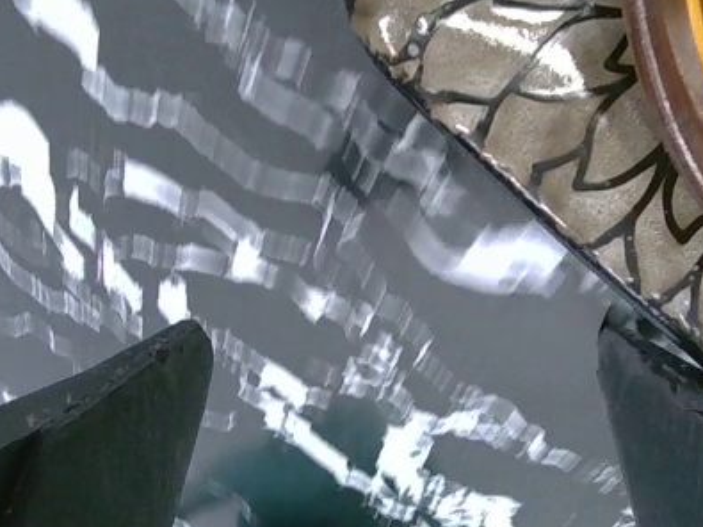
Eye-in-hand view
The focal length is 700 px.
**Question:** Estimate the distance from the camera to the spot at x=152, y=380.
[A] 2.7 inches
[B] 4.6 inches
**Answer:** B

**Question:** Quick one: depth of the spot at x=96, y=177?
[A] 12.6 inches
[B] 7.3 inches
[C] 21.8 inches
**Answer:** B

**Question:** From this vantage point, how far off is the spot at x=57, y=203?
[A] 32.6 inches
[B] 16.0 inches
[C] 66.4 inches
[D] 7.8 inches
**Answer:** D

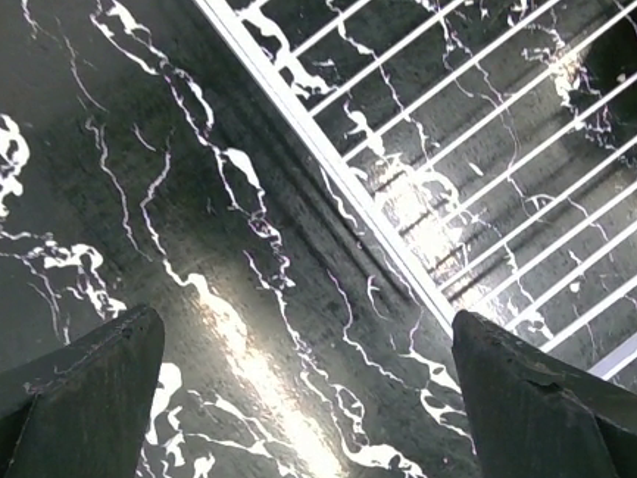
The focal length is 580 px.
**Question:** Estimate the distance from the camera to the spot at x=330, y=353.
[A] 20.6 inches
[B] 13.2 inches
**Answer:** B

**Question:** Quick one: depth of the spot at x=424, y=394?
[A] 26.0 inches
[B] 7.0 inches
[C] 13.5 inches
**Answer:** C

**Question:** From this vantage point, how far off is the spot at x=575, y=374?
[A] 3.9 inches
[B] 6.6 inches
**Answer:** A

